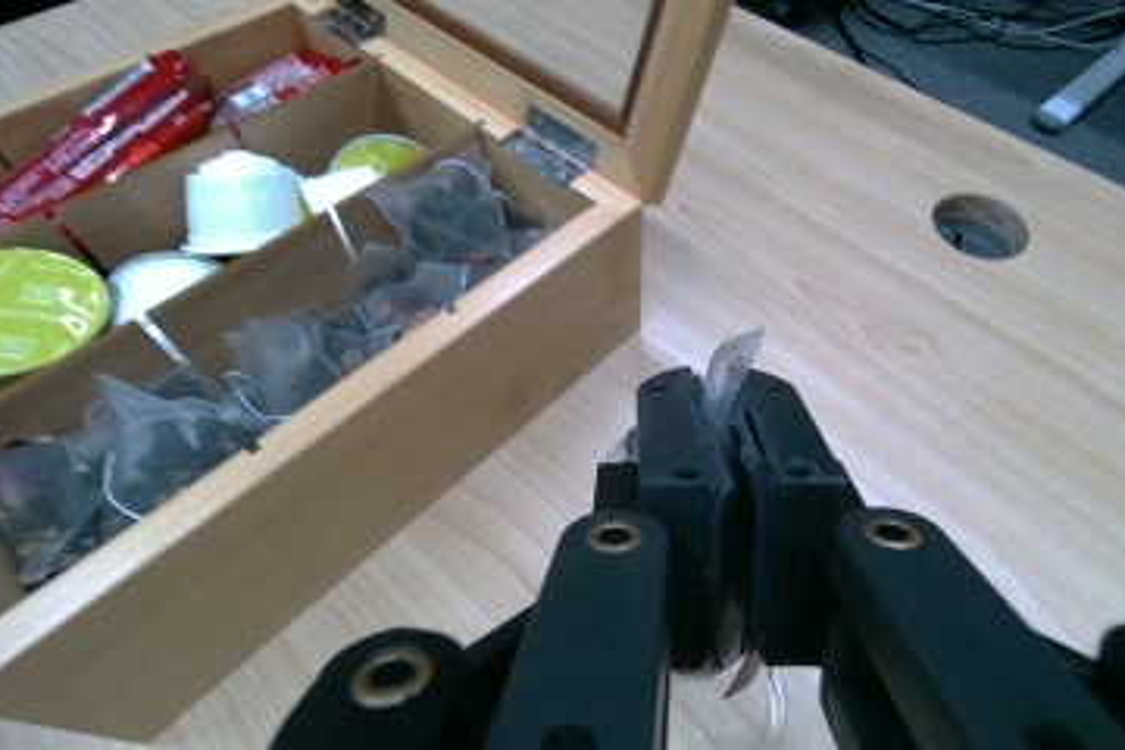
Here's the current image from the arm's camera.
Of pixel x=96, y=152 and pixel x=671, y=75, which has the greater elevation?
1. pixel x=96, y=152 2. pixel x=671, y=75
2. pixel x=671, y=75
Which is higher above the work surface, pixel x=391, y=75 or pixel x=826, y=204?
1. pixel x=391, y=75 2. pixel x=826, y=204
1. pixel x=391, y=75
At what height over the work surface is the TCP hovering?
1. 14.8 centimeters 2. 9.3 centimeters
1. 14.8 centimeters
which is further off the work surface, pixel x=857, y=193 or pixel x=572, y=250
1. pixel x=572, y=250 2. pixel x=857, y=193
1. pixel x=572, y=250
